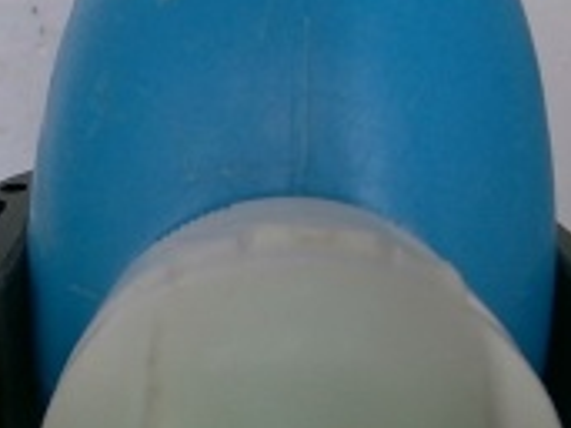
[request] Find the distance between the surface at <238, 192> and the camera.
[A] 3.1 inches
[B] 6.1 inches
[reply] [A] 3.1 inches
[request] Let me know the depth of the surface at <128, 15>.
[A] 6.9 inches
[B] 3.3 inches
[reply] [B] 3.3 inches
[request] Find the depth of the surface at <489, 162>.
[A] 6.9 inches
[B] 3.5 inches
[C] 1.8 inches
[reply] [B] 3.5 inches
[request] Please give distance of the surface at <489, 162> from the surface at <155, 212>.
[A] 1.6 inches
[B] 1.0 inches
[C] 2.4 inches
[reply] [A] 1.6 inches
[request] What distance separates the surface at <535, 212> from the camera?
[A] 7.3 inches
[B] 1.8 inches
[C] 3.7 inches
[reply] [C] 3.7 inches
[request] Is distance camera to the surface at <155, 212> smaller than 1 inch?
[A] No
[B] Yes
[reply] [A] No
